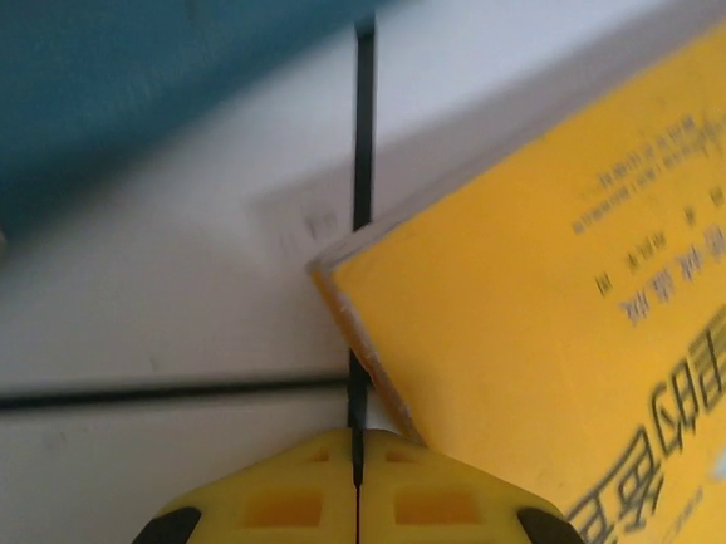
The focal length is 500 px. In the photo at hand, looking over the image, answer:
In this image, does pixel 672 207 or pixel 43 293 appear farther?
pixel 672 207

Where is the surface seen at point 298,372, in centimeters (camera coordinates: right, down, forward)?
(-1.2, 1.8, 9.0)

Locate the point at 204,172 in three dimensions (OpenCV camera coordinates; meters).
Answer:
(-0.027, -0.017, 0.083)

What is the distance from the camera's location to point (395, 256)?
86 mm

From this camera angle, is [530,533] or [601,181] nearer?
[530,533]

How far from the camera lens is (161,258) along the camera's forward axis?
81 mm

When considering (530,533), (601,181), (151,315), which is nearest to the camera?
(530,533)

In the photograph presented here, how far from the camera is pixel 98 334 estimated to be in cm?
7.9

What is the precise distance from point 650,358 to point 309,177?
0.255ft

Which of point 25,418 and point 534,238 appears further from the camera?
point 534,238

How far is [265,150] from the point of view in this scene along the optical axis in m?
0.086

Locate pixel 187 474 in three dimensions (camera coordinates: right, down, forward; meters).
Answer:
(-0.030, 0.035, 0.085)

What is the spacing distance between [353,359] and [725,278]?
85mm

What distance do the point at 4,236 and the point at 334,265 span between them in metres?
0.050

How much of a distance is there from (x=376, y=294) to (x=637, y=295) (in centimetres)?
5.7

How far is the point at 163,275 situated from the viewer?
0.081 m

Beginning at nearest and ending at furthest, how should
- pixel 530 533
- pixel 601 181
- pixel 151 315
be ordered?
pixel 530 533, pixel 151 315, pixel 601 181

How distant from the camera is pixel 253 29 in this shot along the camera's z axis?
77 mm

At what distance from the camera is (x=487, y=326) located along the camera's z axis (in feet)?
0.298

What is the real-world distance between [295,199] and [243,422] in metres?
0.041

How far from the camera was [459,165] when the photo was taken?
9.8 centimetres

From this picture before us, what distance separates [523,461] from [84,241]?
8.4 centimetres

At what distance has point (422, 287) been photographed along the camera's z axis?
8.8 centimetres
